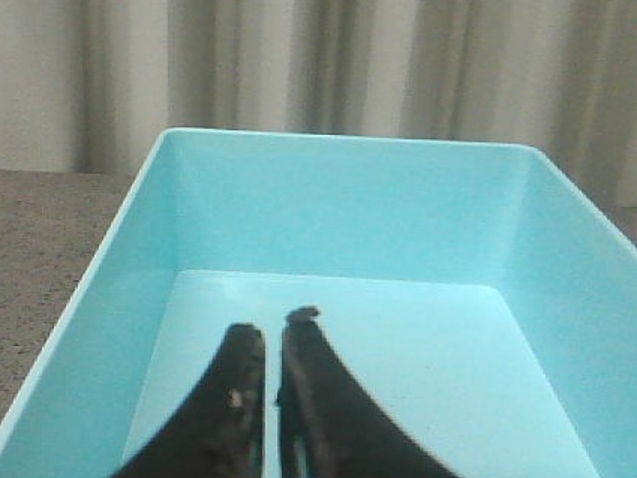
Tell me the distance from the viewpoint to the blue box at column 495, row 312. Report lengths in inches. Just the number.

18

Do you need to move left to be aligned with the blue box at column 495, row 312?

no

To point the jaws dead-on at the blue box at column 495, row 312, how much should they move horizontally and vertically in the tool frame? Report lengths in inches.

right: 6 / down: 6

